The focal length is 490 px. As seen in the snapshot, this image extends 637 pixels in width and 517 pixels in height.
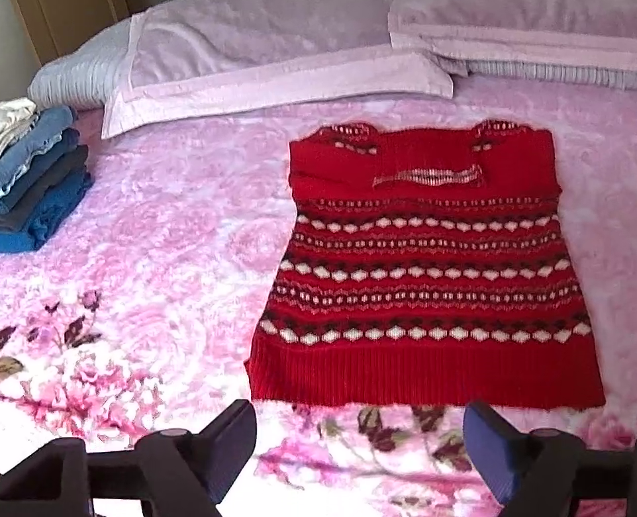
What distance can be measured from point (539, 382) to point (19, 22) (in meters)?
2.447

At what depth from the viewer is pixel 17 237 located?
2.542 feet

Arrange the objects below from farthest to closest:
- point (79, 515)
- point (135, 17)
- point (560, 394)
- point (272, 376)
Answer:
point (135, 17) > point (272, 376) > point (560, 394) > point (79, 515)

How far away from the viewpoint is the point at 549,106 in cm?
89.0

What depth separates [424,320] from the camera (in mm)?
560

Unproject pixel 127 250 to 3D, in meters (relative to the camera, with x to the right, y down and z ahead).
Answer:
(-0.299, -0.017, 0.751)

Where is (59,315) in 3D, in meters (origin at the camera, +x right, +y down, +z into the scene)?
(-0.382, 0.075, 0.667)

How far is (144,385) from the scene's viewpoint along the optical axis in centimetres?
55.4

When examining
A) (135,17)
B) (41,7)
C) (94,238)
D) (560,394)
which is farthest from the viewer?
(41,7)

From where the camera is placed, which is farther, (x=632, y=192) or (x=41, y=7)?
(x=41, y=7)

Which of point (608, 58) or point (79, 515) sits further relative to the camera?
point (608, 58)

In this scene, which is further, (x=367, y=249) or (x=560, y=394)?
(x=367, y=249)

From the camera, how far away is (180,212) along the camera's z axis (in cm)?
80.6

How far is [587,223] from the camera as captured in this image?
25.64 inches

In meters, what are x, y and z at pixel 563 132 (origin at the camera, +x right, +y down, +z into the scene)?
(0.441, -0.240, 0.824)

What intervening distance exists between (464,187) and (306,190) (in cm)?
23.7

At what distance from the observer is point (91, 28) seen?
2213 mm

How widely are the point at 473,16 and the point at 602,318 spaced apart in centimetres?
66.5

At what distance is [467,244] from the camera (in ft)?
2.085

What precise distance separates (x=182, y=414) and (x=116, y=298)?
23.3 cm

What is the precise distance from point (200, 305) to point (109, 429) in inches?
7.73

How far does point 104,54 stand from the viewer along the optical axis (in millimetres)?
1148

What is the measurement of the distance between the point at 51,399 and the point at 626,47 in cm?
117.4
